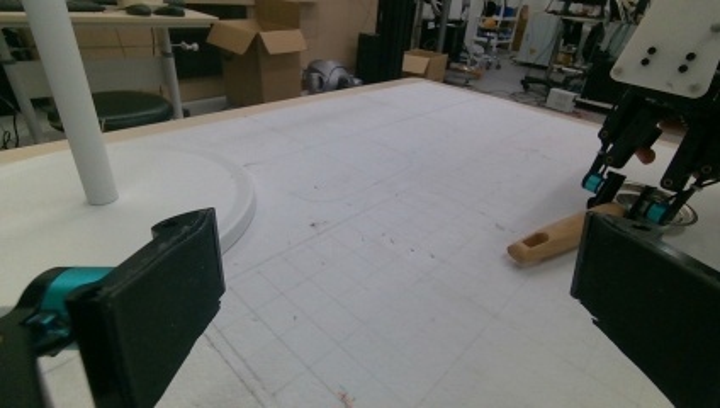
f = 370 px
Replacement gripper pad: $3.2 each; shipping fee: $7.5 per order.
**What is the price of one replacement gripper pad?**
One replacement gripper pad costs $3.2.

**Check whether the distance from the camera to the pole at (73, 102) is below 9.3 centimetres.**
No.

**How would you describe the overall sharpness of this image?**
Slightly soft and grainy

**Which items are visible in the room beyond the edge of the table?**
Cardboard boxes, a dark round stool, a desk and assorted laboratory equipment are visible.

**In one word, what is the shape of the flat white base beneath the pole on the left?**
Round

